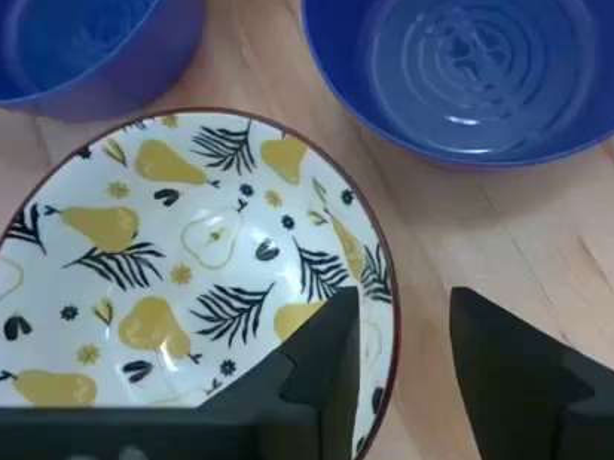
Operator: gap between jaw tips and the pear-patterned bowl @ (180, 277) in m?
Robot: 0.098 metres
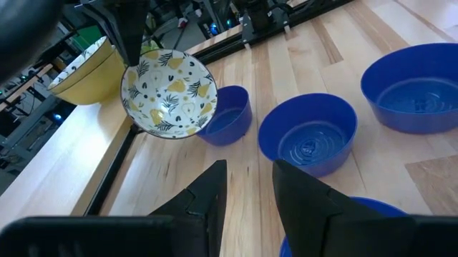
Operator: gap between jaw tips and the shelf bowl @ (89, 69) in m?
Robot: 0.313 metres
